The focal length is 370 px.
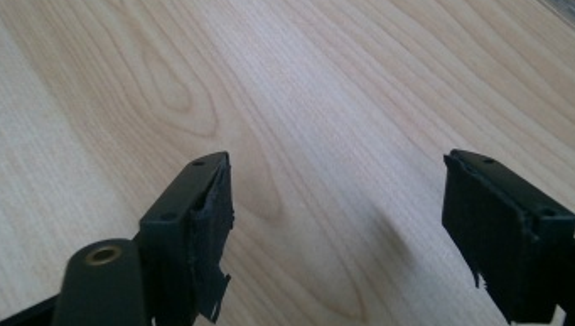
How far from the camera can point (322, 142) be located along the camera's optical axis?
0.426ft

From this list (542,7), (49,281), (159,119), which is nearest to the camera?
(49,281)

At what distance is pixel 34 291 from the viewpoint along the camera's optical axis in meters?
0.11

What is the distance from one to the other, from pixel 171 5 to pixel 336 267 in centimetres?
11.9

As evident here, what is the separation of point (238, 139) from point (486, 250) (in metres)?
0.08

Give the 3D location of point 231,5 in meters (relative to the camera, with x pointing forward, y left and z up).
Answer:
(0.150, 0.023, 0.065)

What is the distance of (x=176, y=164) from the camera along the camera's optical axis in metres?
0.12

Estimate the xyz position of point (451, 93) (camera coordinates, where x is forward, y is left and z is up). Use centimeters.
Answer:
(14.1, -6.5, 2.7)

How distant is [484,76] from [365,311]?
105 mm

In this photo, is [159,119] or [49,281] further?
[159,119]

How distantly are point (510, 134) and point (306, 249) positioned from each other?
9.0 cm

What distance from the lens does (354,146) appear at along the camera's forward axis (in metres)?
0.13

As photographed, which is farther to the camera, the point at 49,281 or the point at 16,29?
the point at 16,29

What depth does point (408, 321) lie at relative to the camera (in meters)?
0.11

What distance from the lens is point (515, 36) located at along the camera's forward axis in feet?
0.51

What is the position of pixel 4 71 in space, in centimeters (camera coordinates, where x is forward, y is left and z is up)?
(13.3, 10.0, 3.2)

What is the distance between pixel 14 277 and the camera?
0.357 feet

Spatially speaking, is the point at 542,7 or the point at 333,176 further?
the point at 542,7

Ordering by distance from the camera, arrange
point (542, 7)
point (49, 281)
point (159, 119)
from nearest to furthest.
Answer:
point (49, 281)
point (159, 119)
point (542, 7)

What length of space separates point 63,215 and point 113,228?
16 mm

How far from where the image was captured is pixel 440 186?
12.6 cm

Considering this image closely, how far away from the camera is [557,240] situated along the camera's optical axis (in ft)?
0.20

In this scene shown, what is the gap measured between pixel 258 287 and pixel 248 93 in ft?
0.22
